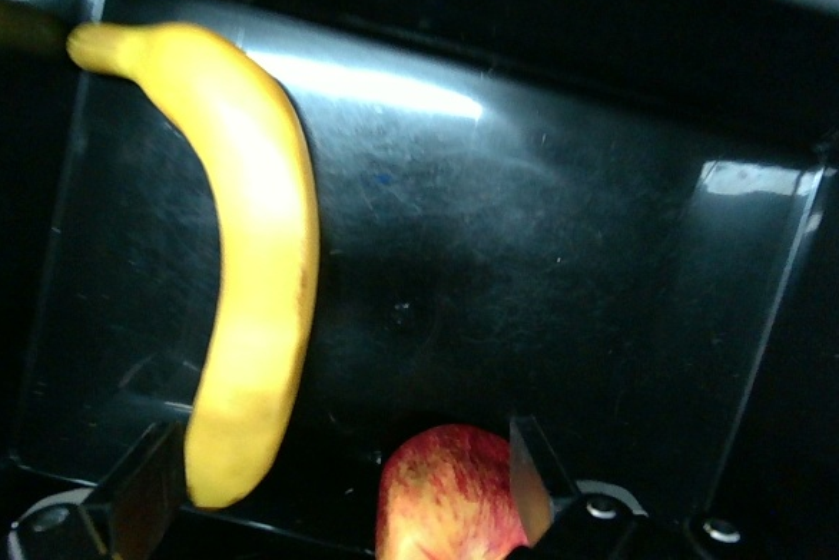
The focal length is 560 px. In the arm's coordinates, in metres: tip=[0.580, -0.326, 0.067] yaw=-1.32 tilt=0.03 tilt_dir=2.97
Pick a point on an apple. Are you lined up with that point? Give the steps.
Apple: pixel (445, 506)
Spot straight below the gripper: (363, 348)
Gap right in the picture: about 0.030 m
Gap up in the picture: about -0.033 m
Picture right, in the arm's axes = (cos(yaw), sin(yaw)) = (cos(-1.32), sin(-1.32)) = (0.248, -0.969)
Picture up, in the arm's axes = (-sin(yaw), cos(yaw)) = (0.969, 0.248)
Move = gap right * picture right + gap up * picture up = 0.030 * (0.248, -0.969) + (-0.033) * (0.969, 0.248) = (-0.025, -0.037) m
New position = tip + move = (0.580, -0.326) + (-0.025, -0.037) = (0.555, -0.363) m
Length of the move = sqrt((-0.025)^2 + (-0.037)^2) = 0.045 m
Lined up (within 0.02 m)? 0.045 >= 0.02, so no
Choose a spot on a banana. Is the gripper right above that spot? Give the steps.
Banana: pixel (232, 112)
Spot straight below the gripper: (363, 348)
Gap right in the picture: about -0.041 m
Gap up in the picture: about 0.097 m
Picture right, in the arm's axes = (cos(yaw), sin(yaw)) = (cos(-1.32), sin(-1.32)) = (0.248, -0.969)
Picture up, in the arm's axes = (-sin(yaw), cos(yaw)) = (0.969, 0.248)
Move = gap right * picture right + gap up * picture up = -0.041 * (0.248, -0.969) + 0.097 * (0.969, 0.248) = (0.084, 0.064) m
New position = tip + move = (0.580, -0.326) + (0.084, 0.064) = (0.664, -0.262) m
Length of the move = sqrt(0.084^2 + 0.064^2) = 0.106 m
Lined up (within 0.02 m)? 0.106 >= 0.02, so no
